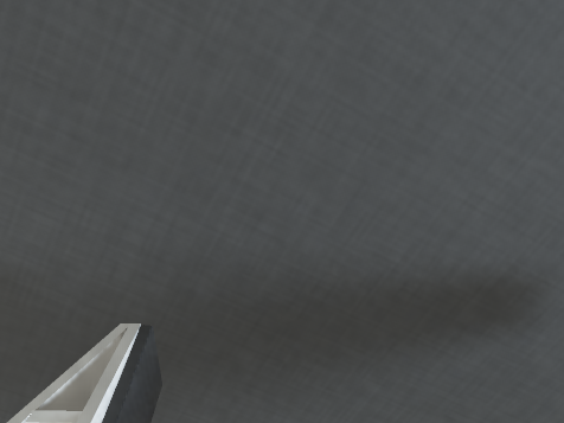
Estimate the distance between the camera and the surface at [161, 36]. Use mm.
roughly 90 millimetres
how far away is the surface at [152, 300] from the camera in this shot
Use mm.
roughly 117 millimetres
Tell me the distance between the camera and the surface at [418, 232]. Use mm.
roughly 106 millimetres
